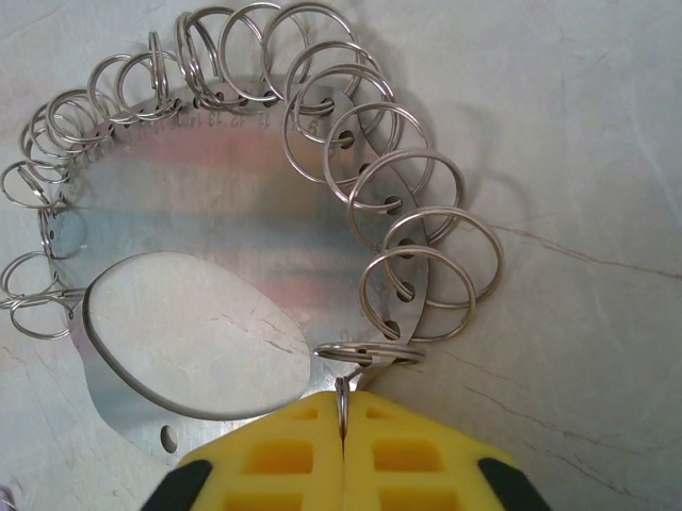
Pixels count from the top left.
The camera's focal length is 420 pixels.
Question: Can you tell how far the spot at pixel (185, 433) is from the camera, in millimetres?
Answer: I'd estimate 134 mm.

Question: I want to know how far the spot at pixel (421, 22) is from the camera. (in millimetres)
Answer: Roughly 87 mm from the viewpoint.

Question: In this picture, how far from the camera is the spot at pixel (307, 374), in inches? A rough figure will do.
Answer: I'd say 4 in.

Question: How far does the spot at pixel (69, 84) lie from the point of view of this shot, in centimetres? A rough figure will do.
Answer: That's 17 cm.

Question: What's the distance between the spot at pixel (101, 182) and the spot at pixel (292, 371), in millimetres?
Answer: Just about 110 mm.

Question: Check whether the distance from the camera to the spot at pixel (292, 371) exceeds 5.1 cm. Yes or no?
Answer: Yes.

